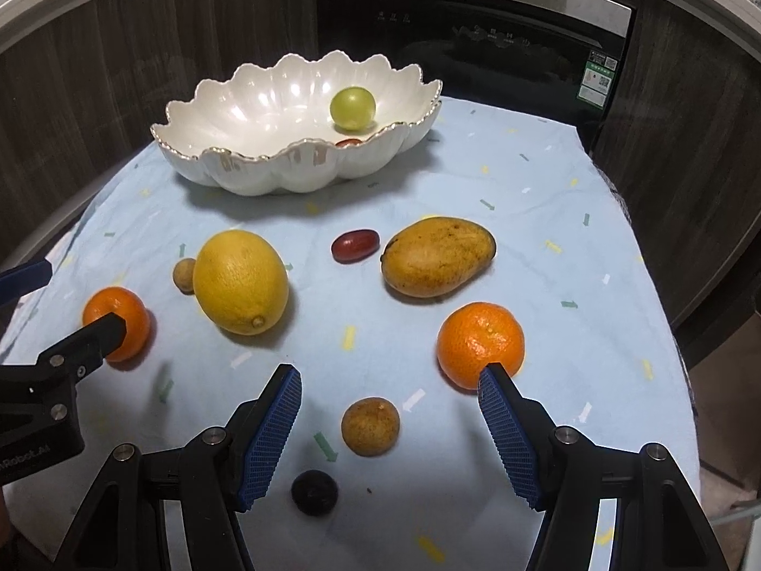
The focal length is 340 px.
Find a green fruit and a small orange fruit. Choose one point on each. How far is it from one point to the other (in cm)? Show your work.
Green fruit: pixel (352, 106), depth ≈ 30.2 cm
Small orange fruit: pixel (481, 334), depth ≈ 15.0 cm
Difference in the image plane ≈ 21.5 cm
Depth difference = 30.2 - 15.0 = 15.2 cm
Total distance = √(difference in the image plane² + depth difference²) = √(21.5² + 15.2²) = 26.3 cm
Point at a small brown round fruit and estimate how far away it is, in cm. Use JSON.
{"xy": [370, 422], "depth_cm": 13.2}
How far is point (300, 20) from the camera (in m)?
0.549
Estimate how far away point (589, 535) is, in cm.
4.1
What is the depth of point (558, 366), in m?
0.169
